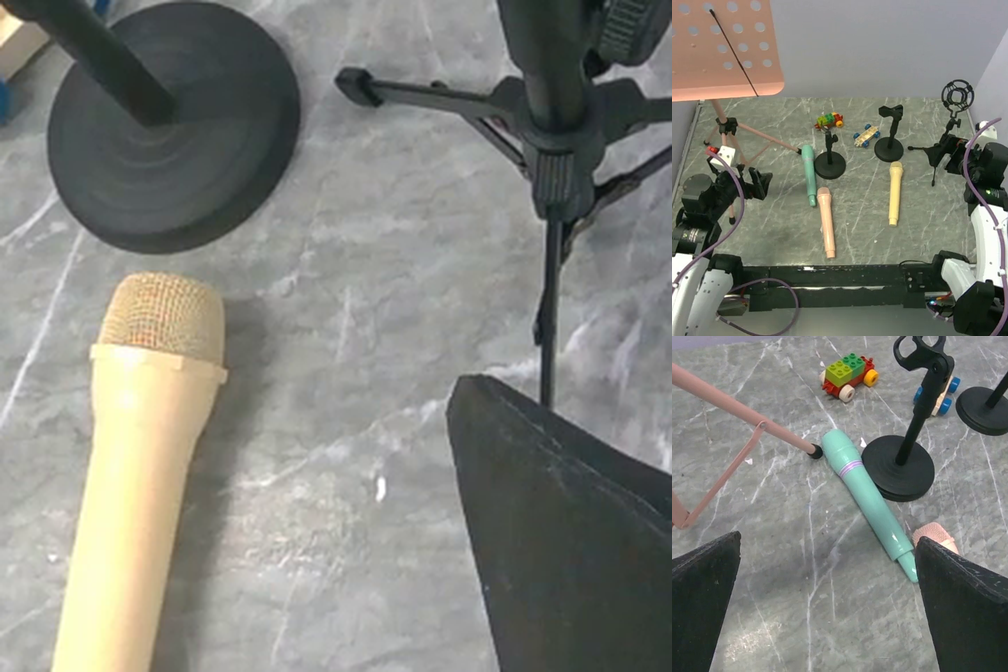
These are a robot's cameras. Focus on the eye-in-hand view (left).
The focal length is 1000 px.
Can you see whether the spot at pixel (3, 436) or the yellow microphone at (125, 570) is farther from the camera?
the spot at pixel (3, 436)
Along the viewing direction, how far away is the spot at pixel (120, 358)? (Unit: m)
roughly 0.337 meters
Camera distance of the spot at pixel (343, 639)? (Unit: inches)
roughly 13.5 inches
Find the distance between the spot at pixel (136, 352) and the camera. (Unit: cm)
roughly 33.5 centimeters
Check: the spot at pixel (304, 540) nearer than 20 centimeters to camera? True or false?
false
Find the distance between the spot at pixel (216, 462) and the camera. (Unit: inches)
roughly 14.5 inches
